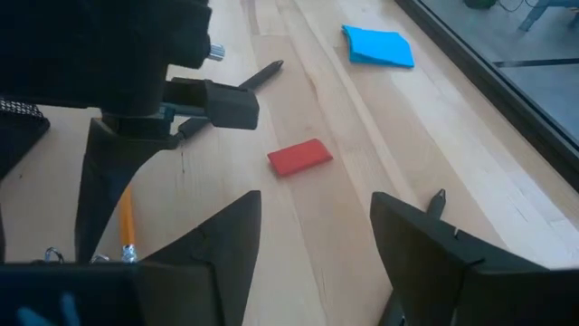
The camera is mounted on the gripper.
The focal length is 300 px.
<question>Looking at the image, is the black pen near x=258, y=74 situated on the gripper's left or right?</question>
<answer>Left</answer>
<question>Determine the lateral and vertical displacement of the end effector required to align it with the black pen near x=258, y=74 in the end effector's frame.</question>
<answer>1.6 inches to the left, 1.4 inches up</answer>
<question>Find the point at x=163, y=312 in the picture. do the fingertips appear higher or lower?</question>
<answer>Higher</answer>
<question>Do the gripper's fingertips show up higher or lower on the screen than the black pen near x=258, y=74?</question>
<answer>Lower</answer>
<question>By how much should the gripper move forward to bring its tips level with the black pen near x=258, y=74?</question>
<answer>About 7.7 inches</answer>
